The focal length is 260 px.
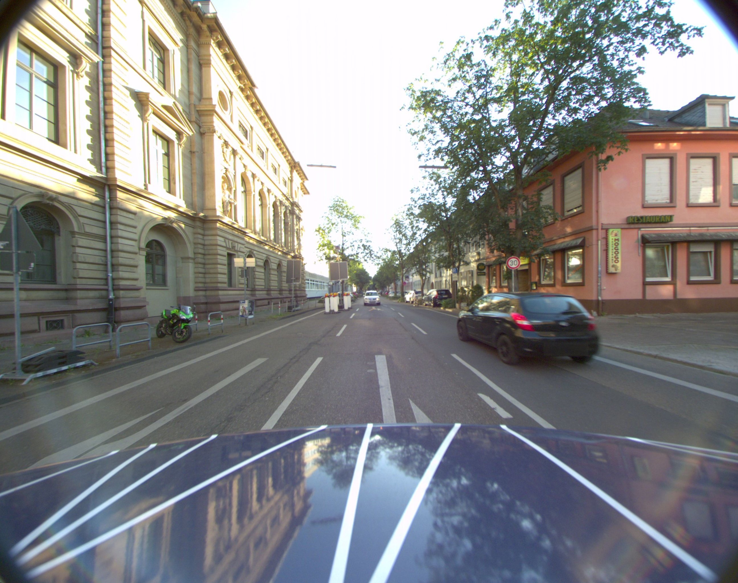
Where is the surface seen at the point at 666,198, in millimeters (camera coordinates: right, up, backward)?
(13768, 4441, -12056)

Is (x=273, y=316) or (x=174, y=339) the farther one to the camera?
(x=273, y=316)

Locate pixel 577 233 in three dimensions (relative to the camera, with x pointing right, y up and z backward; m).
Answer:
(10.29, 3.03, -12.86)

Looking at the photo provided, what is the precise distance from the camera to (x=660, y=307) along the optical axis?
12.1 metres

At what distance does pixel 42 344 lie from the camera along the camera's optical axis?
771cm

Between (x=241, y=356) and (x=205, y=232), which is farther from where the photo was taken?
(x=205, y=232)

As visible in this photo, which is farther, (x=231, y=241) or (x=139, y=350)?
(x=231, y=241)

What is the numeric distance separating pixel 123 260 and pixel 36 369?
23.4 feet

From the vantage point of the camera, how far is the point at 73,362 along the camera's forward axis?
526 centimetres

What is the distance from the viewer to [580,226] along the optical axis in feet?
42.0

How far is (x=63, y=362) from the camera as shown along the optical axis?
5102 mm

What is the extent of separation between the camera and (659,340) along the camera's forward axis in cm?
781

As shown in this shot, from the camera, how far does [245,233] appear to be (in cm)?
1747

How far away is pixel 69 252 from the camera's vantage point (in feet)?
28.8

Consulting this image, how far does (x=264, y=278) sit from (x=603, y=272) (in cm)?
2192

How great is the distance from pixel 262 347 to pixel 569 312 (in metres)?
8.12

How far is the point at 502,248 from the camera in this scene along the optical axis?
1216 centimetres

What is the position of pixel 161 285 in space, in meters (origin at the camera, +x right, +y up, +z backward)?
(-10.52, 0.45, -13.02)

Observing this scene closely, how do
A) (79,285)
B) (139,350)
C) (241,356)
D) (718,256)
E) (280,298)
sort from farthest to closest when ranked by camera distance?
1. (280,298)
2. (718,256)
3. (79,285)
4. (139,350)
5. (241,356)

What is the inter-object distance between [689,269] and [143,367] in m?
21.5

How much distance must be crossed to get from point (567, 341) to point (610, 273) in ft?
36.9

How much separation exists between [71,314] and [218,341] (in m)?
4.60

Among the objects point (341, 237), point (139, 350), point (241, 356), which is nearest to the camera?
point (241, 356)
